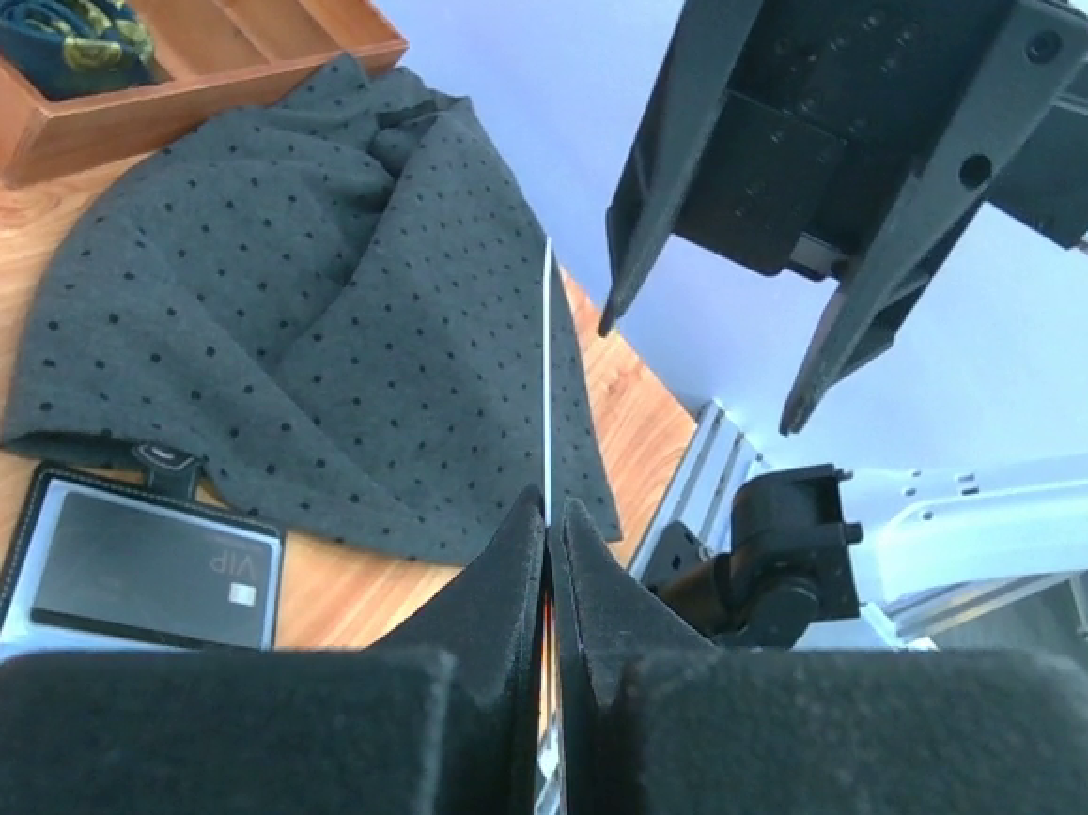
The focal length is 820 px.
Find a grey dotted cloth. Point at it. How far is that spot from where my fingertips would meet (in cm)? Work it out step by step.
Where the fingertips would meet: pixel (555, 515), depth ≈ 14.9 cm
Grey dotted cloth: pixel (282, 325), depth ≈ 42.9 cm
Ahead = object depth - fingertip depth = 42.9 - 14.9 = 28.0 cm
Right of the fingertips ≈ -14.6 cm
Down from the fingertips ≈ -6.5 cm
Total distance = √(ahead² + right² + down²) = √(28.0² + (-14.6)² + (-6.5)²) = 32.2 cm
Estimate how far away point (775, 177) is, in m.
0.252
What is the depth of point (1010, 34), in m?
0.201
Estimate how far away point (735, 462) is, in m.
0.764
